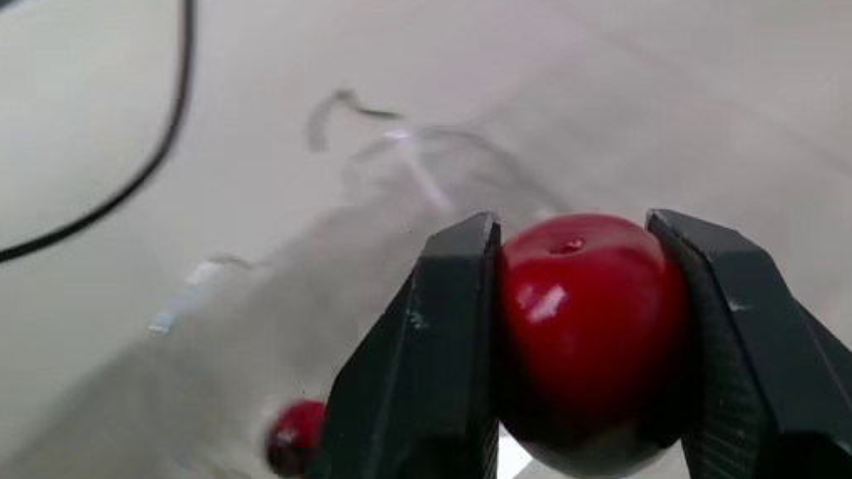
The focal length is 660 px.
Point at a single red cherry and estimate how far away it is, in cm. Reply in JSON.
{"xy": [590, 332], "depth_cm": 7.1}
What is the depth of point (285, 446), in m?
0.244
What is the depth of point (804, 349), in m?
0.064
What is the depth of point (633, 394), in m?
0.072
